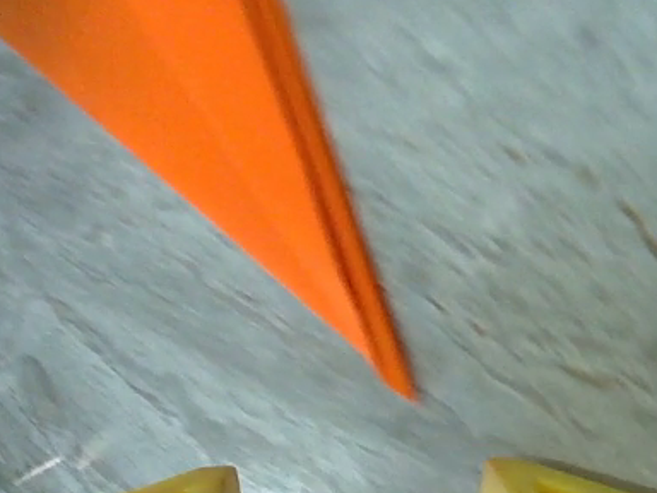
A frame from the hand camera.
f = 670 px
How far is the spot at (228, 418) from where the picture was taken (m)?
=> 0.152 metres.
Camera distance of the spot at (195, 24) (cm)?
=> 11.2 centimetres.
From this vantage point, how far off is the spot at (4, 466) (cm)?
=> 31.7 centimetres.
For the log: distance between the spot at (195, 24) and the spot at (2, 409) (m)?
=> 0.232 metres.
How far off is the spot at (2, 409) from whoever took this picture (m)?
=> 0.284 metres.
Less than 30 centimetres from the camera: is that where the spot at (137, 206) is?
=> Yes.
